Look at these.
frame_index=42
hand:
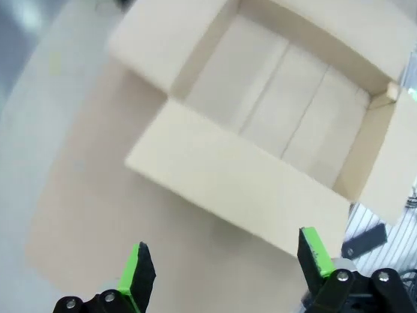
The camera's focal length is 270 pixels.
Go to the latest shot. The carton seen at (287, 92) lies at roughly 0.517m from the camera.
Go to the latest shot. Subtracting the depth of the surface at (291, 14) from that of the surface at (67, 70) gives 0.980m.
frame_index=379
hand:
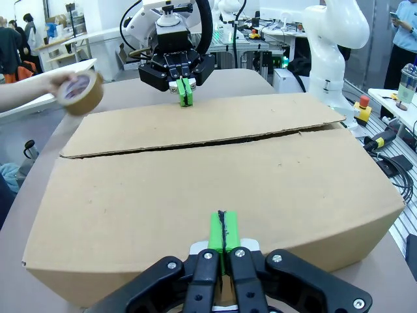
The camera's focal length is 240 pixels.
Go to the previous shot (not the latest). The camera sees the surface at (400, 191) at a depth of 0.411m.
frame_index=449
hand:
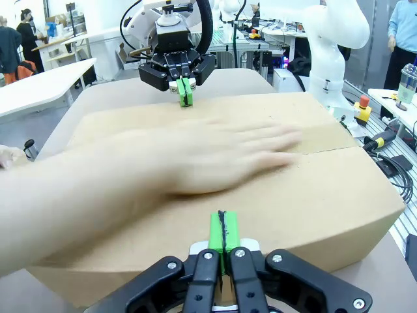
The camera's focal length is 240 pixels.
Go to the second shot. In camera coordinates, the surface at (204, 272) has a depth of 0.091m.
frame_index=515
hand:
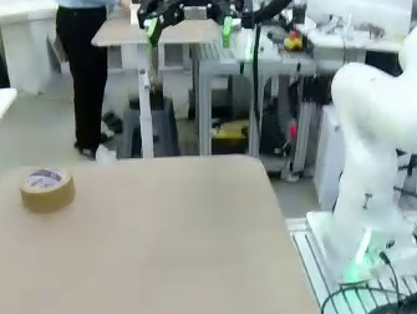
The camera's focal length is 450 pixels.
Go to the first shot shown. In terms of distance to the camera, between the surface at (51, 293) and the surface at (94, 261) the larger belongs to the surface at (51, 293).
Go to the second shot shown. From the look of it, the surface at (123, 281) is 0.146m from the camera.
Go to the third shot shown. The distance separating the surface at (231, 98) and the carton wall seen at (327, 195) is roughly 0.207m.
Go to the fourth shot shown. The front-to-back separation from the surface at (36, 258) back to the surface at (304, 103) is 1.694m.
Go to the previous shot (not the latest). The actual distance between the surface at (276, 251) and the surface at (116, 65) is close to 4.312m.
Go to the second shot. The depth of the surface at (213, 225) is 0.131m.
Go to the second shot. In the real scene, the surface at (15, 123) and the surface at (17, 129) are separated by 0.290m, point to point.
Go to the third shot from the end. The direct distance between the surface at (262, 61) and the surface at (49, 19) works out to 4.913m.
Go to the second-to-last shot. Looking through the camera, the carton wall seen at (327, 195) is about 0.186m away.
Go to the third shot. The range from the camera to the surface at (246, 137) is 0.237m.
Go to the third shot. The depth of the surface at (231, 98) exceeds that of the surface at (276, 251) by 0.239m.
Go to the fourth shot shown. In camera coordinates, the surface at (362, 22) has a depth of 2.258m.
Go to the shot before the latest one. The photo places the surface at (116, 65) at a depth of 3.711m.
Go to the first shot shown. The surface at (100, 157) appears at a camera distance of 0.516m.
